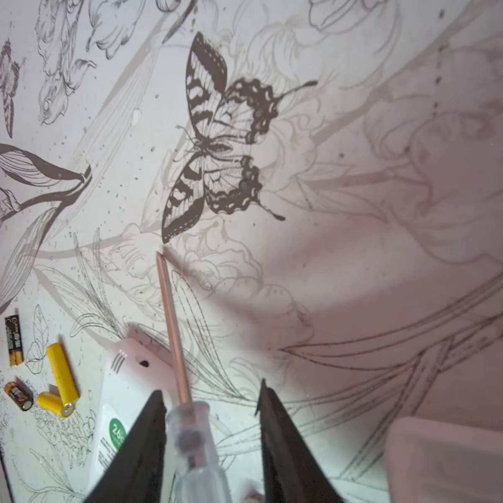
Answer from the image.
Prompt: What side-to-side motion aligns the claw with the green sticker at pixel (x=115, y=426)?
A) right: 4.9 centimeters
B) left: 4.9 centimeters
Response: B

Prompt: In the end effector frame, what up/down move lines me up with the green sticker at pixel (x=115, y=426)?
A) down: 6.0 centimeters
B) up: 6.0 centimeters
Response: A

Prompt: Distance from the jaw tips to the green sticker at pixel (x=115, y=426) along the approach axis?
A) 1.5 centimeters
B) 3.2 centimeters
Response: B

